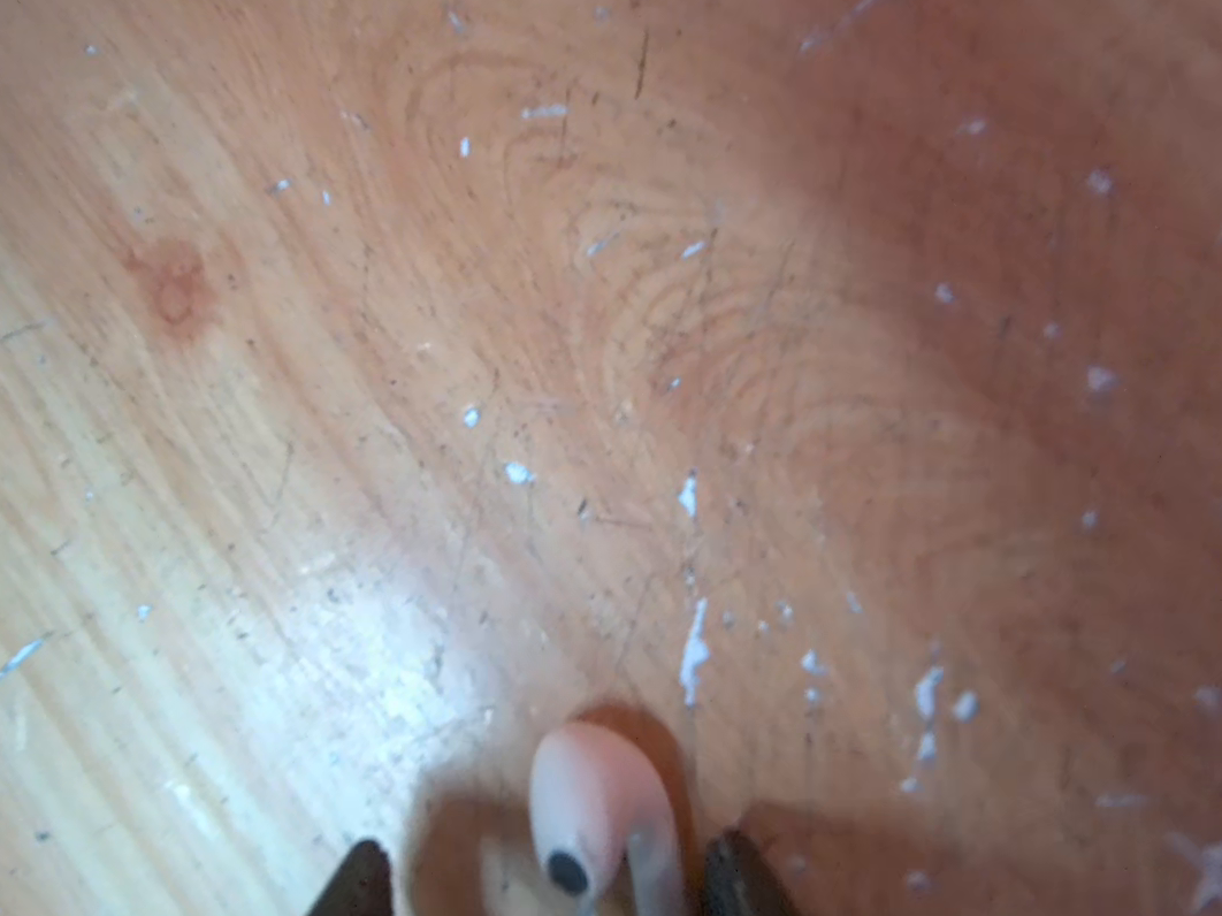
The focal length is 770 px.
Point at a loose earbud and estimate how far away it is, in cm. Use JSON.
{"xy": [588, 793], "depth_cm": 9.4}
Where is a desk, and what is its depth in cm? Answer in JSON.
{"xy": [307, 245], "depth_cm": 11.5}
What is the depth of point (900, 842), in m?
0.096
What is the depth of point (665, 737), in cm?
10.1
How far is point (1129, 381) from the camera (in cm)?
9.6
